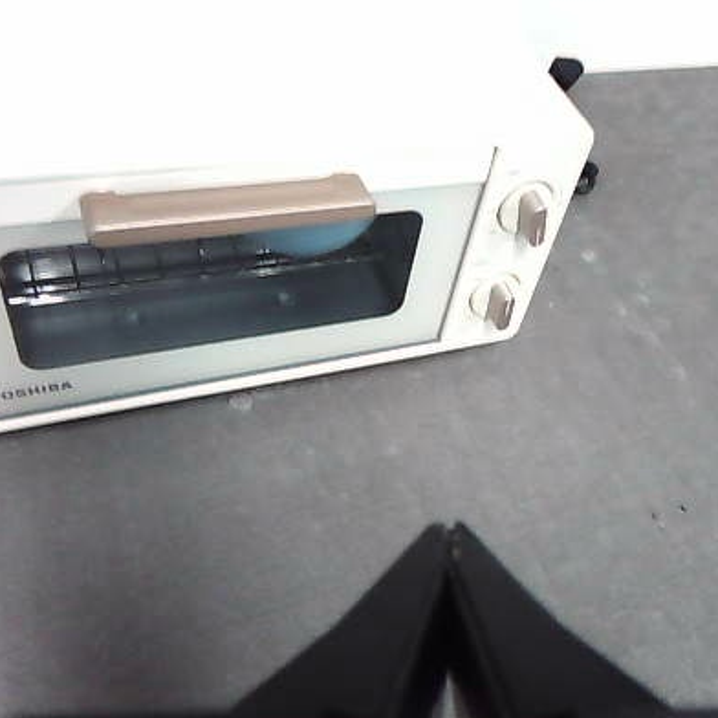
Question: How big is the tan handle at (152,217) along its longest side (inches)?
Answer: 5.2

